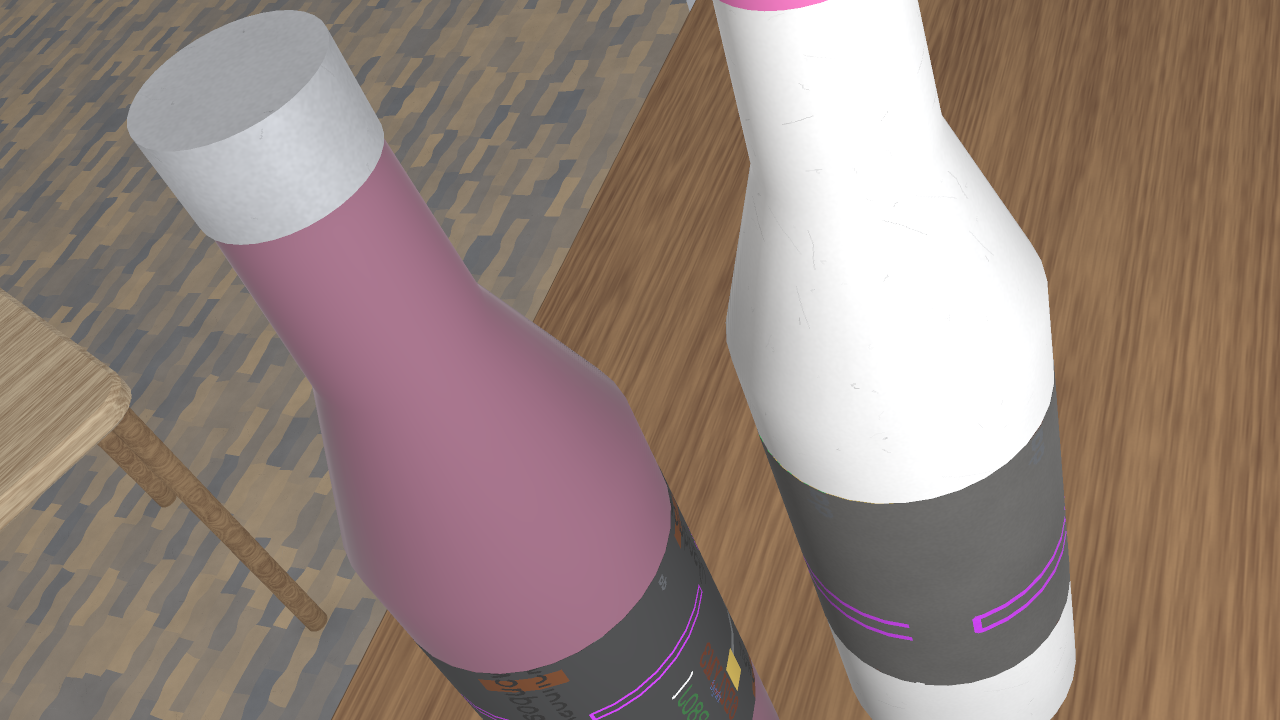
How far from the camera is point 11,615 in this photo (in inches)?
68.08

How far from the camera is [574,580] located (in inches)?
8.54

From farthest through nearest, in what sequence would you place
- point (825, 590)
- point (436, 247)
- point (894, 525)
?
1. point (825, 590)
2. point (894, 525)
3. point (436, 247)

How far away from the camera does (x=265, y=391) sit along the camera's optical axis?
1882 millimetres

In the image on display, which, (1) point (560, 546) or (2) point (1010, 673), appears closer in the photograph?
(1) point (560, 546)

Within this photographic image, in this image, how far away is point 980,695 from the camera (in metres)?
0.287

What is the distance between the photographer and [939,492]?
0.746 feet

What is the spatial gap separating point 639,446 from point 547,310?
242mm

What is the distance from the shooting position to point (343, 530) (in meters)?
0.224

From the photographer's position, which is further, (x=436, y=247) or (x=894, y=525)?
(x=894, y=525)

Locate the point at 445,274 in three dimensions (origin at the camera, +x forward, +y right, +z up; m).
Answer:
(0.191, -0.030, 0.013)

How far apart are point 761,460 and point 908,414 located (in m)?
0.181

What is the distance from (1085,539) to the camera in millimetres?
341

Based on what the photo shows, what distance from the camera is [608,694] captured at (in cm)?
24.2

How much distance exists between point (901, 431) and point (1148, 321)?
204 mm

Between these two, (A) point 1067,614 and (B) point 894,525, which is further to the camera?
(A) point 1067,614

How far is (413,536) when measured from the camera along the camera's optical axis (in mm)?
208

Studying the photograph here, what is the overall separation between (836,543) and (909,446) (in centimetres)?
4.1

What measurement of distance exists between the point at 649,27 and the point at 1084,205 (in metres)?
1.890

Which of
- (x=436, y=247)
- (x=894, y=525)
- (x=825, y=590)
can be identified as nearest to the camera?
(x=436, y=247)

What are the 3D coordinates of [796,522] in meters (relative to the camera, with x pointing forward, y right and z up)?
(0.263, 0.033, -0.035)

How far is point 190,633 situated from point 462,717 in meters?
1.382

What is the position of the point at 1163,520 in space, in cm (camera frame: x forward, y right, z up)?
(33.8, 14.3, -4.4)
